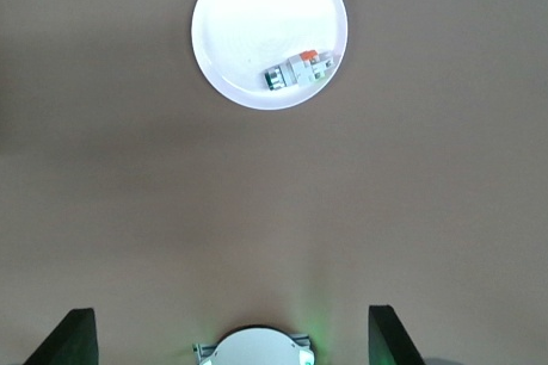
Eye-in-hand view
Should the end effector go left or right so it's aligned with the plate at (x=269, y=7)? Right, as far as I can tell.
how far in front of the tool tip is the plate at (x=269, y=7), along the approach About 40.7 cm.
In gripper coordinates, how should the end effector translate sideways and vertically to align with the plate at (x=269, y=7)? You'd move 2.2 cm right and 18.0 cm up.
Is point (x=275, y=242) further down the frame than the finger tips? No.
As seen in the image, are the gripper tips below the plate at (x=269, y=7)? Yes.
